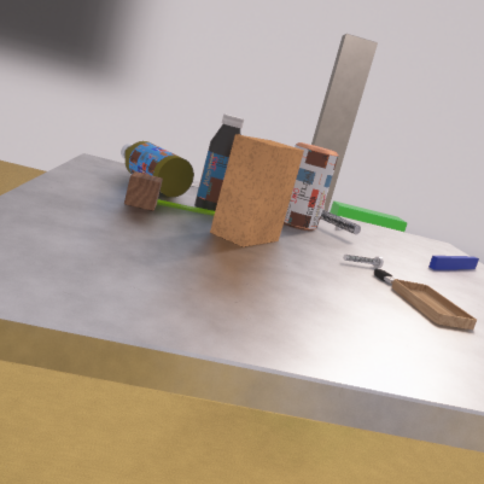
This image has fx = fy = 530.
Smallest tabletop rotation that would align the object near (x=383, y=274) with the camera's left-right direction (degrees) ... 66
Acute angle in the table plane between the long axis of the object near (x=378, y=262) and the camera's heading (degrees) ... 65
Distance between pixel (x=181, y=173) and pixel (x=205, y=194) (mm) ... 57
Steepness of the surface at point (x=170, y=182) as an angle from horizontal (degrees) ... 90
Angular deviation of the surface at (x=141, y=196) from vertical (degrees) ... 0
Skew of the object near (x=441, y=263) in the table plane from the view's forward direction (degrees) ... 47
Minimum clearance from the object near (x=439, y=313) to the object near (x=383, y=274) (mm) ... 5
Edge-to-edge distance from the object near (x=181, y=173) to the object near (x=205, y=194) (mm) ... 20
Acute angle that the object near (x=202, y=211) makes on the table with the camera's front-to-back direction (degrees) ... 72
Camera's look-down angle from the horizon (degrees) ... 14
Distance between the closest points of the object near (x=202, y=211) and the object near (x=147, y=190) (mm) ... 6
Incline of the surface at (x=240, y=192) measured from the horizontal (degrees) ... 90
